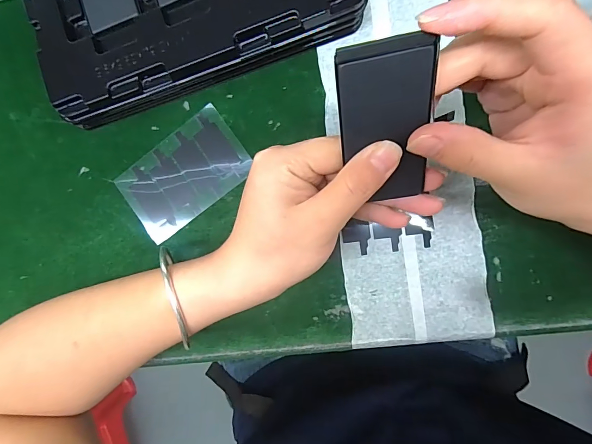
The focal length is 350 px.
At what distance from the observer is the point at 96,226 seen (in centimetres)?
26.1

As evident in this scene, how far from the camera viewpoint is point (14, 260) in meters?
0.268

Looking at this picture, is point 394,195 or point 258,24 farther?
point 258,24

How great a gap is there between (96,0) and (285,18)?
134mm

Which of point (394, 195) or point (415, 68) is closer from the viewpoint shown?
point (415, 68)

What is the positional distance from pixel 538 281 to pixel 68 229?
1.114 feet

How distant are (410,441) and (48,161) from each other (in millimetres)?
341

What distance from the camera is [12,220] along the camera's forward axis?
264 mm

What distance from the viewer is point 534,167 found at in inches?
6.24

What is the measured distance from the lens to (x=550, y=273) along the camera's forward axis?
25.1 cm

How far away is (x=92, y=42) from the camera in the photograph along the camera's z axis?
229 mm

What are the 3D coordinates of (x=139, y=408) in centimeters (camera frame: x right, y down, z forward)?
(-48.3, 57.2, 104.3)

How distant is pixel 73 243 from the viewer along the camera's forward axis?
0.263 m

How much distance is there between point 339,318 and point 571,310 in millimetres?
149

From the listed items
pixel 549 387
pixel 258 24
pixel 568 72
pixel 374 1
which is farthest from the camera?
pixel 549 387

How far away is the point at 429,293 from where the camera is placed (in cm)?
25.3

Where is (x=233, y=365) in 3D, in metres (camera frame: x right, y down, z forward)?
(-0.089, 0.200, 0.485)

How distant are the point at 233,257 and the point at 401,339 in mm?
140

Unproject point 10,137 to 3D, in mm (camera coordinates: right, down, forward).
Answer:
(-226, -67, 260)

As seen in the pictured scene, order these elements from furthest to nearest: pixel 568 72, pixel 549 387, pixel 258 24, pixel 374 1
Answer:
pixel 549 387
pixel 374 1
pixel 258 24
pixel 568 72

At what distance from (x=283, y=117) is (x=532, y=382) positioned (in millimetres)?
1165

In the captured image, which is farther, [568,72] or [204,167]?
[204,167]

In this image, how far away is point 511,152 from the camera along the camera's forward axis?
159 millimetres
